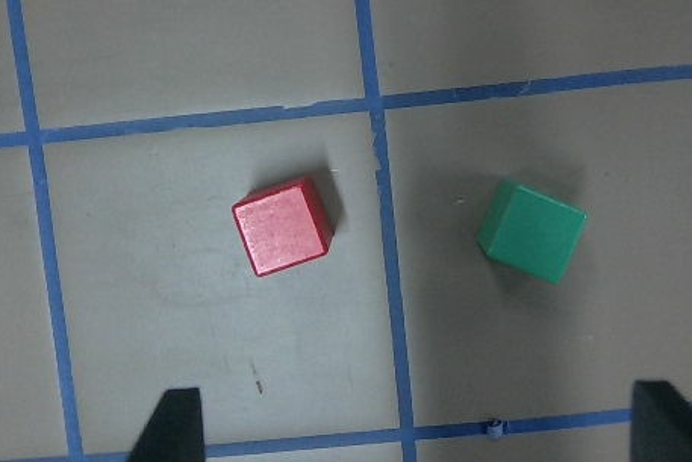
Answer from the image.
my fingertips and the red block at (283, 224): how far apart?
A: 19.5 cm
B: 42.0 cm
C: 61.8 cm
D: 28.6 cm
D
